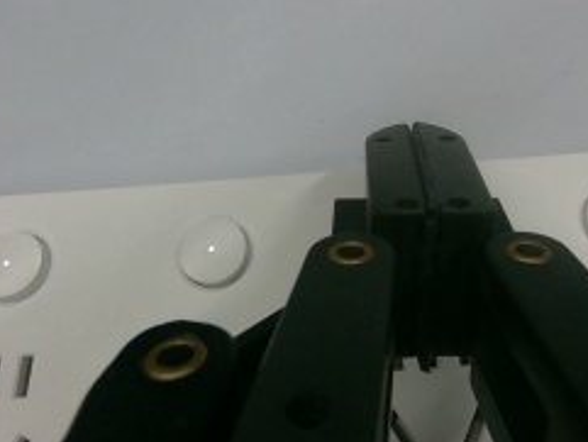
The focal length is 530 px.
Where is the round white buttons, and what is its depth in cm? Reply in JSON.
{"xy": [213, 252], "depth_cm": 10.9}
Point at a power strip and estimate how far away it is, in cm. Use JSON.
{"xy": [101, 233], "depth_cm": 11.3}
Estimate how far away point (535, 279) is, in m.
0.065
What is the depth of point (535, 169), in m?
0.117
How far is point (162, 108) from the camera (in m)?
0.163
